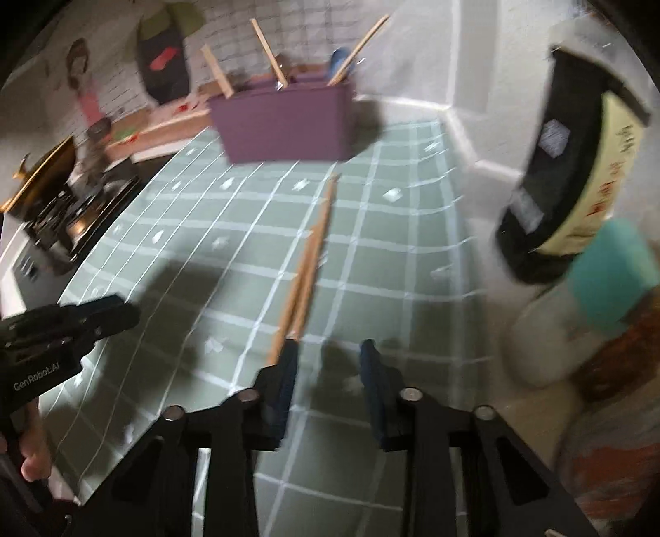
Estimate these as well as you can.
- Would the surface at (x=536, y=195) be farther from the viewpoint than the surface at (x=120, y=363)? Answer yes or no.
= No.
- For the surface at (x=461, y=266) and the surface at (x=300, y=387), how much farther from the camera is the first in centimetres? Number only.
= 2.9
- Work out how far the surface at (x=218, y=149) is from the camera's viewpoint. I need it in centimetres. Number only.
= 36.6
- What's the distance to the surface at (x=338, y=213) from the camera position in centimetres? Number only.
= 23.6
